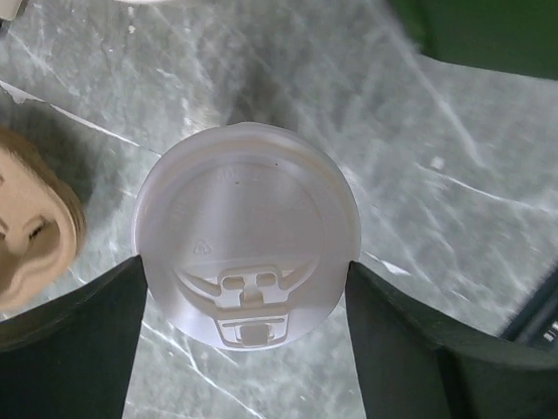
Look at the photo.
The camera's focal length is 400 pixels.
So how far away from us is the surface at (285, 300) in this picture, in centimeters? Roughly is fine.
Around 14 centimeters
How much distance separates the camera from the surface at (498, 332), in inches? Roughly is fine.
Around 13 inches
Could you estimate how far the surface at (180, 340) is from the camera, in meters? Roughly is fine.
Around 0.33 meters
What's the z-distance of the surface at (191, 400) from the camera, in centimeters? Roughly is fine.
Around 35 centimeters
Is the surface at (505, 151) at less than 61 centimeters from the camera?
Yes
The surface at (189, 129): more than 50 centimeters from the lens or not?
No
